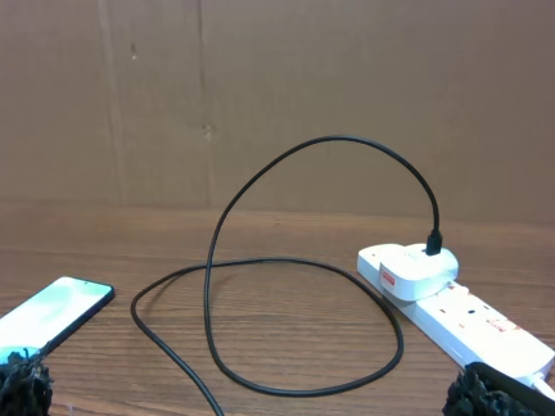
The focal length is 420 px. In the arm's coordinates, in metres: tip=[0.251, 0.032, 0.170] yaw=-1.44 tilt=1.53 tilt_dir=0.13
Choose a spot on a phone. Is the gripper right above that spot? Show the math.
Phone: at (32, 329)
Where the gripper would land: below the picture
Gap right in the picture ≈ -0.212 m
Gap up in the picture ≈ 0.229 m
Picture right, in the arm's axes = (cos(yaw), sin(yaw)) = (cos(-1.44), sin(-1.44)) = (0.130, -0.991)
Picture up, in the arm's axes = (-sin(yaw), cos(yaw)) = (0.991, 0.130)
Move = gap right × picture right + gap up × picture up = -0.212 × (0.130, -0.991) + 0.229 × (0.991, 0.130) = (0.199, 0.240) m
Target = tip + move = (0.251, 0.032) + (0.199, 0.240) = (0.450, 0.272) m
Distance to move = √(0.199² + 0.240²) = 0.312 m
Lined up (within 0.02 m)? 0.312 ≥ 0.02, so no
